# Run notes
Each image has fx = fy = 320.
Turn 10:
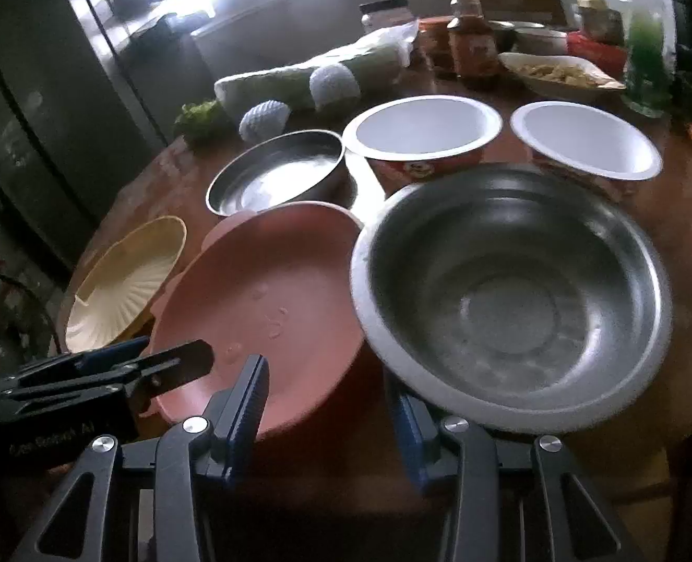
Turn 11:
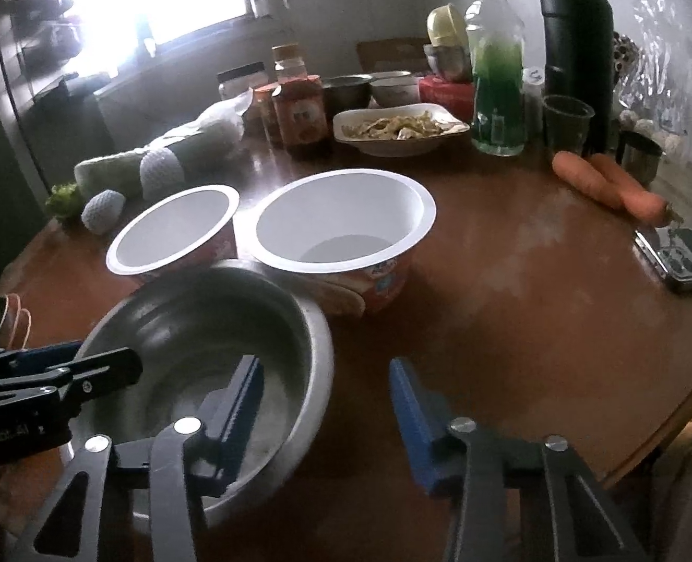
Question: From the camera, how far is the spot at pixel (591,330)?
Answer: Looks like 0.151 m.

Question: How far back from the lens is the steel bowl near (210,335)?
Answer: Somewhere near 0.171 m.

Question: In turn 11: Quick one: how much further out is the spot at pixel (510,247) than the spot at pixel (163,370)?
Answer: The spot at pixel (510,247) is farther by 0.056 m.

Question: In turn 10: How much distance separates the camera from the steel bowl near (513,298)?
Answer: Roughly 0.152 m.

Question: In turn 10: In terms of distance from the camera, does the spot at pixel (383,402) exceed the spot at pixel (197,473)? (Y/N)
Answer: Y

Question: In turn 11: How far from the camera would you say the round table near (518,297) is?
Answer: Roughly 0.179 m.

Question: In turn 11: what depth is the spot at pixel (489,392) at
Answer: About 0.140 m.

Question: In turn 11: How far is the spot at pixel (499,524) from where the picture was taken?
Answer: It's about 0.045 m away.

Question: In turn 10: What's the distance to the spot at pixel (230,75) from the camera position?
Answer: 1.165 m, roughly.

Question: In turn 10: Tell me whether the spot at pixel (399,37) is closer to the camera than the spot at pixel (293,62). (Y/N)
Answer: Y

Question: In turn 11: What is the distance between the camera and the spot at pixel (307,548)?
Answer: The depth is 0.098 m.

